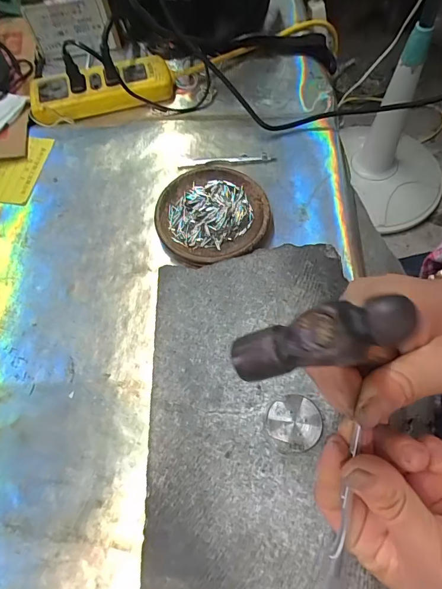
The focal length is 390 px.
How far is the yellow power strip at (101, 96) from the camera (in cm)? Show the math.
Edge pixels: (30, 106), (172, 76)
True size ≈ 18.3 cm
Apparent size = √((172 - 30)² + (106 - 76)²) = 145 px
Distance = focal length × true size / apparent size = 390 × 18.3 / 145 = 49.2 cm
